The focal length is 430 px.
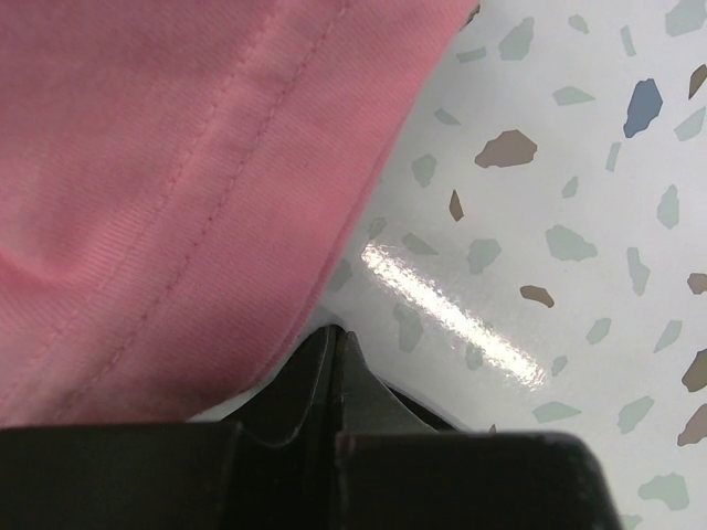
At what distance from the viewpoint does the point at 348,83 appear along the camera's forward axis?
6.0 centimetres

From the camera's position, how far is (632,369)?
0.537 ft

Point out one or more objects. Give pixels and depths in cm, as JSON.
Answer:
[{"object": "coral pink shirt", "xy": [167, 188], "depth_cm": 5.5}]

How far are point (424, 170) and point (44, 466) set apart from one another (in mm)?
137

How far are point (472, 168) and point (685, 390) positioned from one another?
12.1 centimetres

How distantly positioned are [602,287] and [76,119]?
0.167 meters

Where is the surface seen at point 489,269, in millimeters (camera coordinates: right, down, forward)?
(47, 0, 156)

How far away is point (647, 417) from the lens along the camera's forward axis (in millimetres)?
166

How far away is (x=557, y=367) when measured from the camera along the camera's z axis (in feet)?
0.529

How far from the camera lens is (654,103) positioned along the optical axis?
155mm

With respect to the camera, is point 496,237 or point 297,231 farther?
point 496,237

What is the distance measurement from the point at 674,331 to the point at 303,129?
171 mm

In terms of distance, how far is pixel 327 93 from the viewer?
0.060 metres

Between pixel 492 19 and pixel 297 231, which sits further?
pixel 492 19

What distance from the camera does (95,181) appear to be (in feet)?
0.171

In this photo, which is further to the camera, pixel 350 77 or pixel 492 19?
pixel 492 19

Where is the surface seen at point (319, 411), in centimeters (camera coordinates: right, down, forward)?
(-0.8, 2.7, 8.1)

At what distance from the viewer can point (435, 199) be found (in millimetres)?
152
